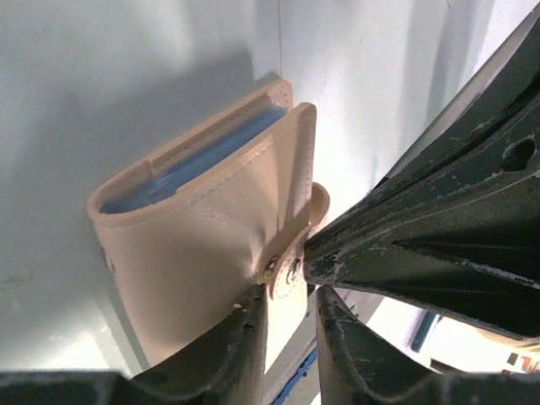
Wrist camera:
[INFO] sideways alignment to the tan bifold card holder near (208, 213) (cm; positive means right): -2.0
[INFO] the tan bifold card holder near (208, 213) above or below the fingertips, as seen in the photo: above
